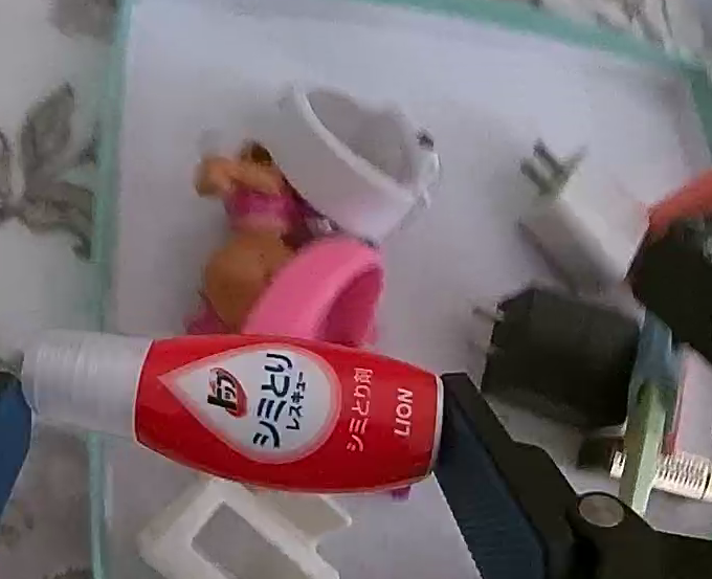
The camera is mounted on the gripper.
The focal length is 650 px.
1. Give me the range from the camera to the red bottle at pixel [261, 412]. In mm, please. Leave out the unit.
104
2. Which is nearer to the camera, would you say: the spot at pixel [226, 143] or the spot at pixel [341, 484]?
spot at pixel [341, 484]
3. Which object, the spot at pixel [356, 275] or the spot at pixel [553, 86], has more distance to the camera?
spot at pixel [553, 86]
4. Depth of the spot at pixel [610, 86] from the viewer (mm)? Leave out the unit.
298
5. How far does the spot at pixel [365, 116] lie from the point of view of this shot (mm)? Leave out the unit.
210
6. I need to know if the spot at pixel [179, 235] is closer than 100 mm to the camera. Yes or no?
no
